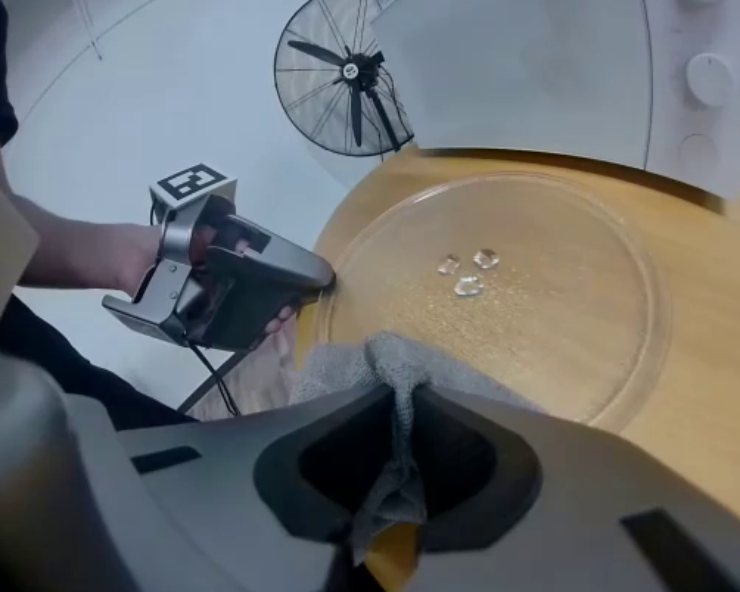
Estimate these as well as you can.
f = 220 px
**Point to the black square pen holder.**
I can't tell, because I don't see any black square pen holder.

**Give a pixel on the grey cloth, and its distance along the optical axis in cm.**
(376, 361), 11.6 cm

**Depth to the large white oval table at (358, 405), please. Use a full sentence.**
I don't see a large white oval table.

